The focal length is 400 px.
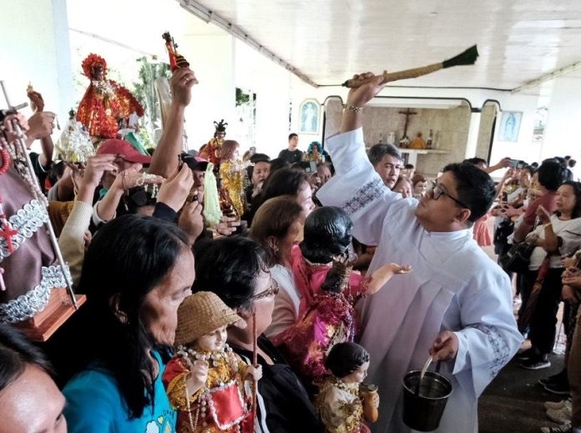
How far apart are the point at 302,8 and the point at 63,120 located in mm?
3013

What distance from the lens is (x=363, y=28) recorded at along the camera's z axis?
540 cm

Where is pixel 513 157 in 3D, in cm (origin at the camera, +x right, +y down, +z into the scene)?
(726, -193, 1288)

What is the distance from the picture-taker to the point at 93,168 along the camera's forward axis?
125 centimetres

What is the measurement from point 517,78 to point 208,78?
8037 millimetres

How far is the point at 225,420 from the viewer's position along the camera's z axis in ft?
3.01

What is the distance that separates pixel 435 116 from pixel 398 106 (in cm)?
208

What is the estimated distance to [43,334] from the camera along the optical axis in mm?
679

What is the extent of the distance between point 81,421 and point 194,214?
1.00 metres

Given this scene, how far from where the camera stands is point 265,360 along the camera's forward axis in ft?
3.51

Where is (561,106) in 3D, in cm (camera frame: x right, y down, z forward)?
(539, -219, 788)

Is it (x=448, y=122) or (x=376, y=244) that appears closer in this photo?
(x=376, y=244)

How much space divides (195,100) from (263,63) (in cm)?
342

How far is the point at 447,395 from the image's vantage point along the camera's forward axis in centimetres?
119

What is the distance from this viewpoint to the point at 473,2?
401 cm

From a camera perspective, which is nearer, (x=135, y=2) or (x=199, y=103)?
(x=135, y=2)

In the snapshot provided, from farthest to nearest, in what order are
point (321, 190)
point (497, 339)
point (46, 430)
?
point (321, 190) > point (497, 339) > point (46, 430)

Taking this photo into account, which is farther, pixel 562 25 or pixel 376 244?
pixel 562 25

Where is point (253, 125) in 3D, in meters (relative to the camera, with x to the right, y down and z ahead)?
(-1.00, -2.45, 10.66)

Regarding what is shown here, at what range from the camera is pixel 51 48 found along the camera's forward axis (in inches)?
102

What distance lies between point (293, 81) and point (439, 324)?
1202cm

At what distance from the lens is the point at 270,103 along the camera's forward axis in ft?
35.6

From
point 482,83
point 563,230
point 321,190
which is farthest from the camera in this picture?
point 482,83
